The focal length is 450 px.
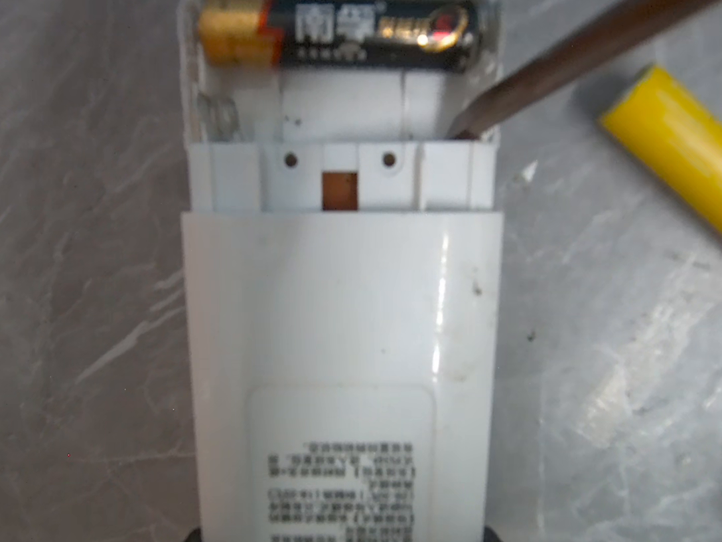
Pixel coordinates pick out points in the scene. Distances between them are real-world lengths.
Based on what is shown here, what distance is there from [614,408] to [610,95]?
5.4 cm

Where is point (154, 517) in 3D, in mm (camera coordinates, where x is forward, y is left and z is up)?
(124, 60, -67)

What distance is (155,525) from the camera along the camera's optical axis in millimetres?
124

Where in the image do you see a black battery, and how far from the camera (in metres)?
(342,30), 0.069 metres

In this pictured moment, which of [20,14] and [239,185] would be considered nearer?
[239,185]

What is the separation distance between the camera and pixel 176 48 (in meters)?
0.096

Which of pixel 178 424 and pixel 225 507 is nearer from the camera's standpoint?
pixel 225 507

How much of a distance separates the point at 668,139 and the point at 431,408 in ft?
0.174

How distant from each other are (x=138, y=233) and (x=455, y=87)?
0.260 ft

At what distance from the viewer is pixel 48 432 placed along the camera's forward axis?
128 millimetres

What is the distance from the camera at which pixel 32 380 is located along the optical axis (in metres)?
0.125

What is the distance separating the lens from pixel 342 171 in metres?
0.073

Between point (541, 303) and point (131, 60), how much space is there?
0.099 meters

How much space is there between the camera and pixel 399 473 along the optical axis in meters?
0.071

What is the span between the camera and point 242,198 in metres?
0.072

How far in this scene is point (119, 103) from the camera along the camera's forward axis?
4.01 inches

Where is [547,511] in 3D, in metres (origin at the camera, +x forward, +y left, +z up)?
(0.095, -0.040, -0.049)

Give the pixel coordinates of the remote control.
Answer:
(342, 322)
